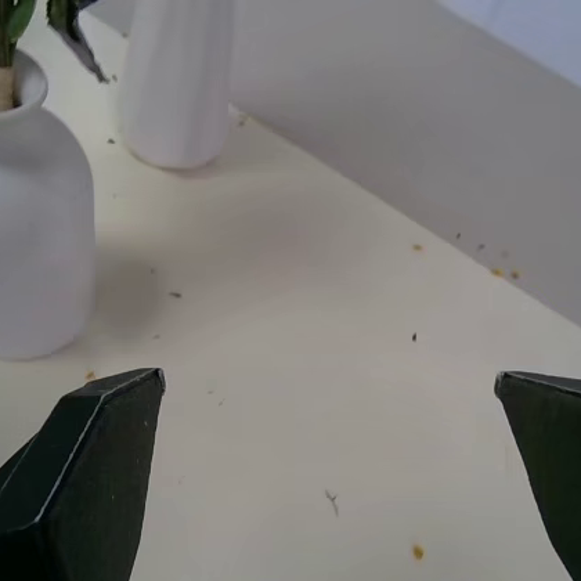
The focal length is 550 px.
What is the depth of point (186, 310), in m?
0.330
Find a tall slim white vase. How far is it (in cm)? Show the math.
Location: (176, 76)
Endpoints: (121, 80), (228, 85)
Apparent size = √((228 - 121)² + (85 - 80)²) = 107 px
True size ≈ 7.3 cm
Depth = focal length · true size / apparent size = 550 · 7.3 / 107 = 37.5 cm
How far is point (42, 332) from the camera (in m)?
0.269
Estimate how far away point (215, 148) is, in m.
0.405
